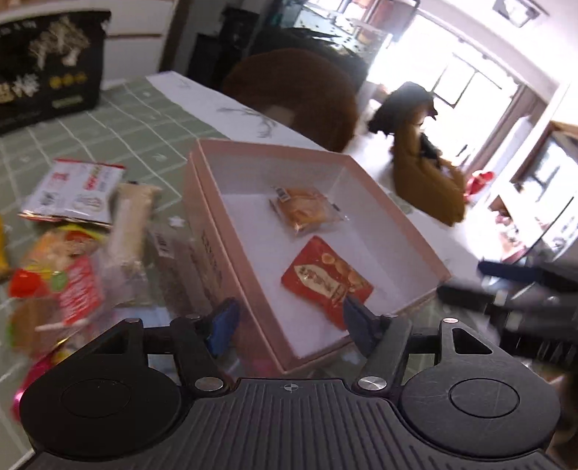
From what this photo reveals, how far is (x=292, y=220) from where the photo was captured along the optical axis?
279 mm

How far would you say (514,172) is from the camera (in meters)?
2.921

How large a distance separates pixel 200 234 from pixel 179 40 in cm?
309.6

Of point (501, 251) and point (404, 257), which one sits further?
point (501, 251)

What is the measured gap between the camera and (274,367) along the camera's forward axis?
0.129 metres

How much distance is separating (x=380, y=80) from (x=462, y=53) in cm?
312.1

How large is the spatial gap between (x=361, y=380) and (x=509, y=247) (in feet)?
11.350

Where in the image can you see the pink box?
[215, 229]

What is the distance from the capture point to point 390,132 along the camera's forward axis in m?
1.788

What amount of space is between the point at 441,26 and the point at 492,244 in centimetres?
355.2

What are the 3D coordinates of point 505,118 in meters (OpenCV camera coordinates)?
(3.517, -1.895, 3.172)

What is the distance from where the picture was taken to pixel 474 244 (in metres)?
2.659

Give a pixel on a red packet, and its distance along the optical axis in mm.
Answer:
[326,279], 232 mm

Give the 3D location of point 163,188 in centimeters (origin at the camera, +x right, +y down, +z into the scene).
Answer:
(-12.4, -4.6, 25.2)

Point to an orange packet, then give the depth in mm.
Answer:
[306, 211], 286 mm

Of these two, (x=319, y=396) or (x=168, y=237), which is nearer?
(x=319, y=396)

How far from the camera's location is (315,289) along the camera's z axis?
0.731 ft

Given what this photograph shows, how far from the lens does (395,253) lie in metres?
0.269

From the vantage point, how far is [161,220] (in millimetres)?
225
